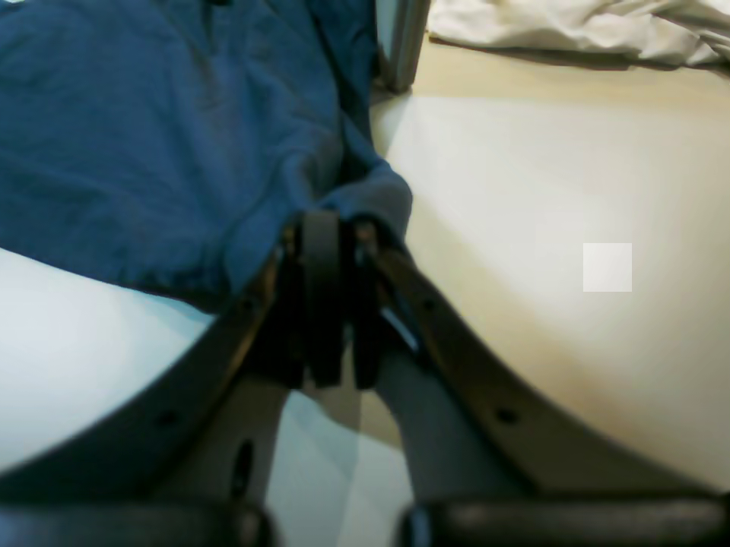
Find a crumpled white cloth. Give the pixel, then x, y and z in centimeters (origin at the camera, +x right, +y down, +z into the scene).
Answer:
[652, 35], at (30.7, -25.6, 46.1)

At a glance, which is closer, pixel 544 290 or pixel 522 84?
pixel 544 290

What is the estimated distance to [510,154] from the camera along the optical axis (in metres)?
0.376

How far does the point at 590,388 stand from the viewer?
0.267 meters

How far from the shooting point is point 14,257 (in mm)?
253

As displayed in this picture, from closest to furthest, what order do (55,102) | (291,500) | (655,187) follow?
(291,500)
(55,102)
(655,187)

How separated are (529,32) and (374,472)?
453 millimetres

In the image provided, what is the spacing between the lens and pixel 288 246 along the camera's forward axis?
0.335 ft

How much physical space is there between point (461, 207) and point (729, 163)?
26.8 cm

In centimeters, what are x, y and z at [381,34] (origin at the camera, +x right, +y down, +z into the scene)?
(1.4, -21.7, 38.0)

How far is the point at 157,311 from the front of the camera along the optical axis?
0.248 meters

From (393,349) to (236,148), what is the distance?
9.10 inches

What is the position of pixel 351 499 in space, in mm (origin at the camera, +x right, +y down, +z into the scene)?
(-7, 119, 219)

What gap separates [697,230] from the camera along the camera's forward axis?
1.143 feet

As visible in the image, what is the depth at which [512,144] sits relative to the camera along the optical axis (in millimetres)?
384

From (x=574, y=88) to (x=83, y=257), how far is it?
1.538 feet

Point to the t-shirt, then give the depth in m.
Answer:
(105, 137), 0.283 m

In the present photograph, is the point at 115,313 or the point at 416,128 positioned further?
the point at 416,128

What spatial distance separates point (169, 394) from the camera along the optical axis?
0.060m
